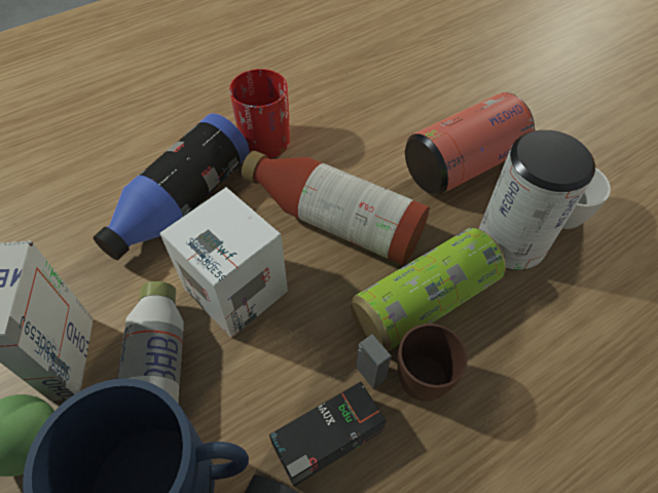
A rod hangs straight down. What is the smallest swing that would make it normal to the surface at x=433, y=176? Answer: 90°
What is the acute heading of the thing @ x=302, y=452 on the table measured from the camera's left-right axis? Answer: 30°
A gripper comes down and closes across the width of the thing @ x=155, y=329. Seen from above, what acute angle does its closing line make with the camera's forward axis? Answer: 85°
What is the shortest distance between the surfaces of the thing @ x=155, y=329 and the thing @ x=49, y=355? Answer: 0.04 metres
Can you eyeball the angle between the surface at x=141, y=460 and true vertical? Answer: 90°
